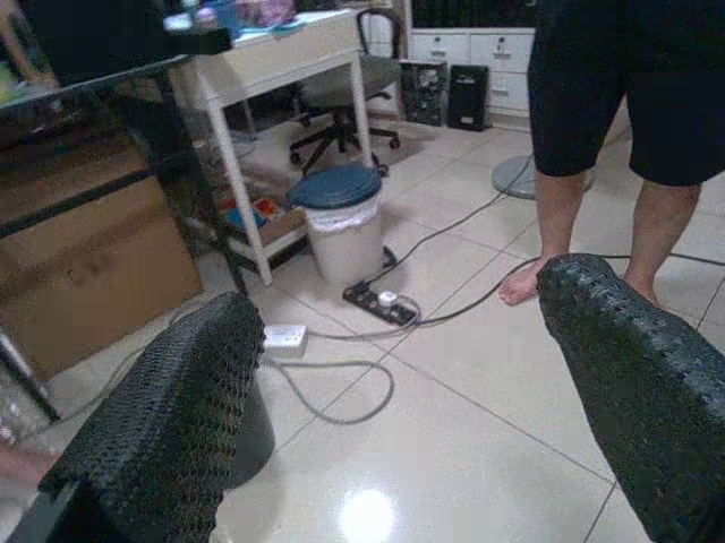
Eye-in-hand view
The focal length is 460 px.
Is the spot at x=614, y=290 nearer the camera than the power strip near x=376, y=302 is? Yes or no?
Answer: yes
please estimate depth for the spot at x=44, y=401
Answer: about 1.10 meters
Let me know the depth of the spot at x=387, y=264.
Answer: about 1.48 meters
